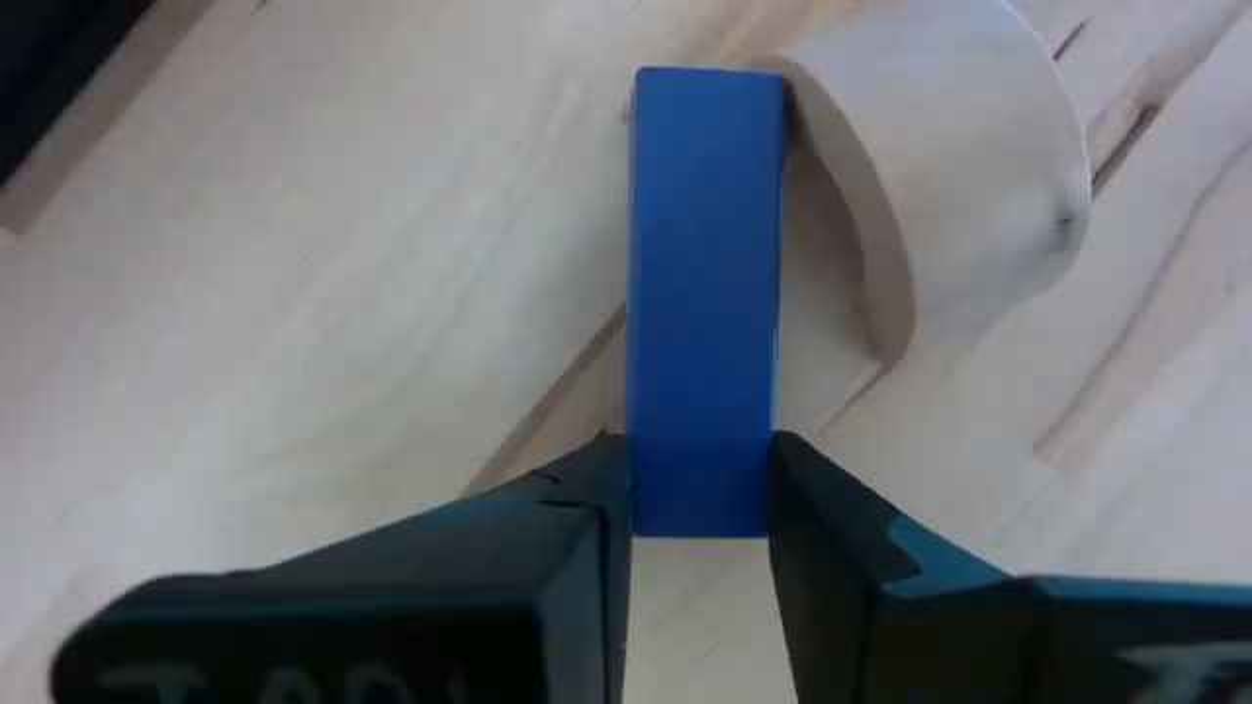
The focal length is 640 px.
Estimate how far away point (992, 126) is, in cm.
8.6
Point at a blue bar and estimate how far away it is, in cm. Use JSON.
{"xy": [703, 294], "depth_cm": 9.7}
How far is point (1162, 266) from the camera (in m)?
0.12
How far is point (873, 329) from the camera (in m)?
0.11
